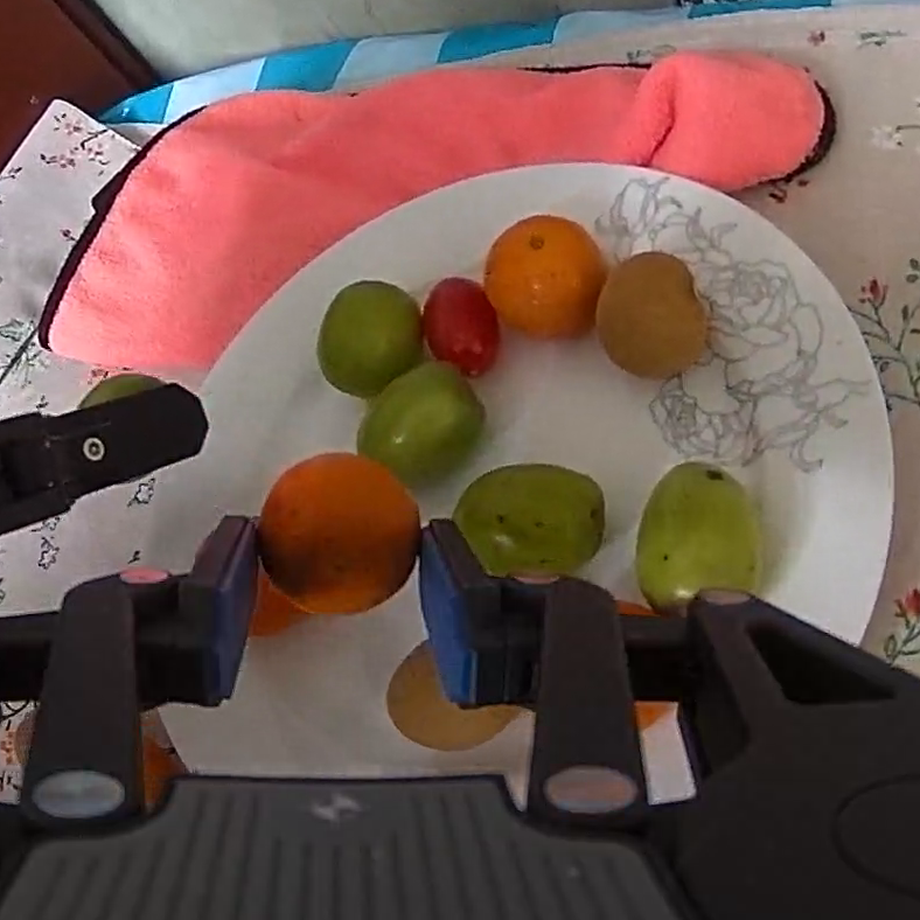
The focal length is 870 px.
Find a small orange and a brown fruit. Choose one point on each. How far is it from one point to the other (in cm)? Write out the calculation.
Small orange: at (542, 279), depth ≈ 21.6 cm
Brown fruit: at (652, 321), depth ≈ 19.6 cm
Difference across the image ≈ 2.5 cm
Depth difference = 21.6 - 19.6 = 2.0 cm
Distance = √(difference across the image² + depth difference²) = √(2.5² + 2.0²) = 3.2 cm
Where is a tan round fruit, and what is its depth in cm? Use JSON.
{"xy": [418, 705], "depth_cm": 17.6}
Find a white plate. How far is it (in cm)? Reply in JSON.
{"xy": [788, 411], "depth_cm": 17.9}
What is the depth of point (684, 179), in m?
0.225
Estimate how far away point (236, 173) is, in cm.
32.0
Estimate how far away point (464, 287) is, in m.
0.238
